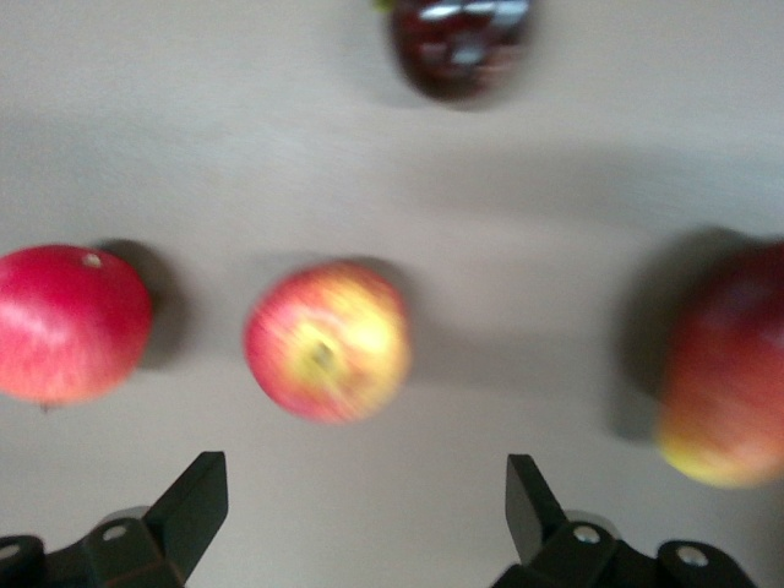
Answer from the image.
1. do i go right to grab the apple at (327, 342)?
No
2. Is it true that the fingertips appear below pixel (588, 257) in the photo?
Yes.
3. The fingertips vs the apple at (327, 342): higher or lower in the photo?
In the photo, the fingertips appear lower than the apple at (327, 342).
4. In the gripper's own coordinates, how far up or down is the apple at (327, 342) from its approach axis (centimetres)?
Shift 4.1 cm up.
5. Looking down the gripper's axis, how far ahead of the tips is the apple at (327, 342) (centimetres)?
Something like 4.0 cm.
